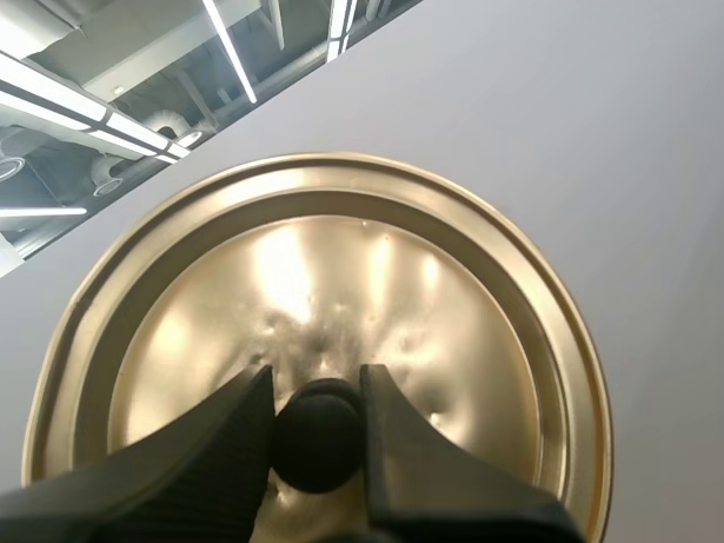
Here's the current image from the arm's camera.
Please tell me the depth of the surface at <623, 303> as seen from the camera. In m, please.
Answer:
0.525 m.
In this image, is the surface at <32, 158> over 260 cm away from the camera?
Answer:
No.
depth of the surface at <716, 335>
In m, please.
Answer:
0.544 m.
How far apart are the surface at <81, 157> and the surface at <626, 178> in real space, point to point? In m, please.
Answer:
2.396 m.
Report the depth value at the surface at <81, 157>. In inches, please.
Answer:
86.4 in.
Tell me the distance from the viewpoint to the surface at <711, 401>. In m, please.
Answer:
0.557 m.
